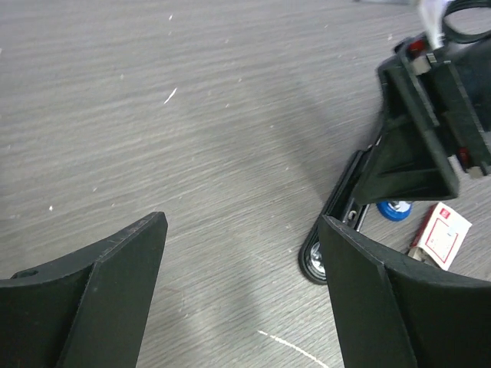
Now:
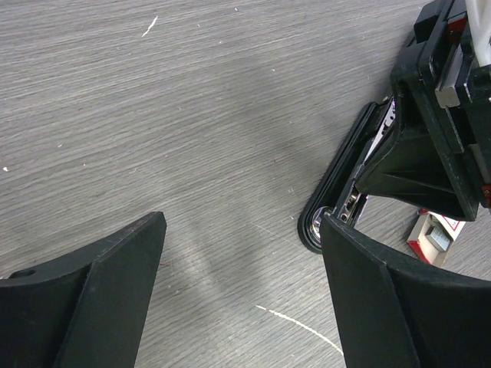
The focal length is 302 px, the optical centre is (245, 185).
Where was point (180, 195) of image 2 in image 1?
[191, 230]
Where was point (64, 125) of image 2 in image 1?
[98, 173]
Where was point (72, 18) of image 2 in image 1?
[111, 91]
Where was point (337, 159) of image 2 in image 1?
[330, 199]
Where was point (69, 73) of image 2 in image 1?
[105, 133]
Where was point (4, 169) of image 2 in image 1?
[50, 208]
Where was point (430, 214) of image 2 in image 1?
[419, 247]
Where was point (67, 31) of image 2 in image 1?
[106, 101]
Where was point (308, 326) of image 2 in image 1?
[307, 353]
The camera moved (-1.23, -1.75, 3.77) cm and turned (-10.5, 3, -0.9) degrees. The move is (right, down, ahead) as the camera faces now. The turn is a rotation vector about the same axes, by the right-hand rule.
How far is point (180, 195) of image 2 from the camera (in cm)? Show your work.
In image 1: (191, 230)
Lens distortion: small
Corrected for the turn = (191, 230) rotated by (10.5, -3, 0.9) degrees = (175, 174)
Disparity in y = 174 - 195 = -21 px
Pixels from centre = 174 - 185 = -11 px
Depth = (focal length · move down - pixels from centre · move ahead) / disparity = (302 · (-1.75) - (-11) · 3.77) / (-21) = (-528.5 - (-41.47)) / (-21) = -487.03 / (-21) = 23.2 cm
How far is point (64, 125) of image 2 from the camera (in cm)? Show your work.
In image 1: (98, 173)
Lens distortion: small
Corrected for the turn = (98, 173) rotated by (10.5, -3, 0.9) degrees = (74, 113)
Disparity in y = 113 - 125 = -12 px
Pixels from centre = 113 - 185 = -72 px
Depth = (focal length · move down - pixels from centre · move ahead) / disparity = (302 · (-1.75) - (-72) · 3.77) / (-12) = (-528.5 - (-271.44)) / (-12) = -257.06 / (-12) = 21.4 cm
